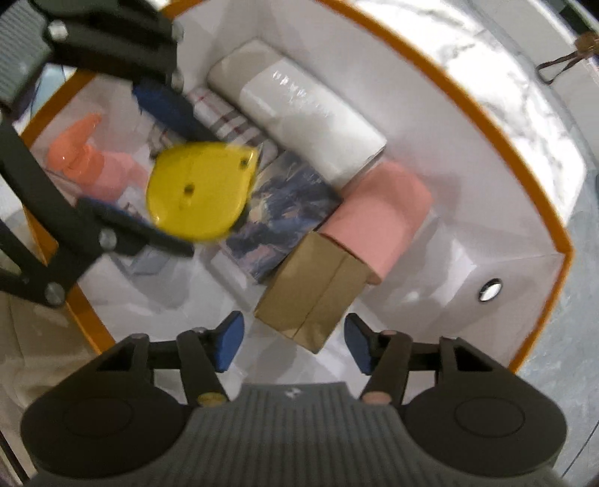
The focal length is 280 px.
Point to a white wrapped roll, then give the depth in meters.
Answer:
(299, 112), 0.218 meters

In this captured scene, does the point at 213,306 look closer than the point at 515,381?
No

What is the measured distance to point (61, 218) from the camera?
0.287 feet

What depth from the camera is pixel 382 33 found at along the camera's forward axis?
0.136m

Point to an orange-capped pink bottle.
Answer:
(93, 165)

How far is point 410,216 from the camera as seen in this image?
0.221 meters

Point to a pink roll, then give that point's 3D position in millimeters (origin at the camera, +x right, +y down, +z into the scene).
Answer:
(378, 213), at (66, -31, 216)

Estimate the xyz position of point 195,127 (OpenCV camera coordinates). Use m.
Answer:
(-0.067, -0.084, 0.167)

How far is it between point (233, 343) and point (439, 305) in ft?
0.702

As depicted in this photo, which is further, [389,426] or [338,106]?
[338,106]

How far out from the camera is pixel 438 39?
317 mm

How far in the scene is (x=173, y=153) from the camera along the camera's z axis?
174 millimetres

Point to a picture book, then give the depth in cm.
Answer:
(284, 213), 22.3 cm

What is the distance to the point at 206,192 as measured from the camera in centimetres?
17.4

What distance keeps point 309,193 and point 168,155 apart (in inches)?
4.56

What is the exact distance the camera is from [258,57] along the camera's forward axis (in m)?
0.216

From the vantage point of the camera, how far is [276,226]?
22.1 centimetres

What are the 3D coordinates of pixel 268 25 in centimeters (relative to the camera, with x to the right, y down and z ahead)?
(-2.5, -20.9, 19.5)

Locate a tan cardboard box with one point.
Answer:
(314, 288)

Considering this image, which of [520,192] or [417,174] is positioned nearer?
[520,192]

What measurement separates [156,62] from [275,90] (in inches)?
5.06

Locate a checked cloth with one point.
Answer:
(224, 120)

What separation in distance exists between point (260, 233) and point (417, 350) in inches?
6.14
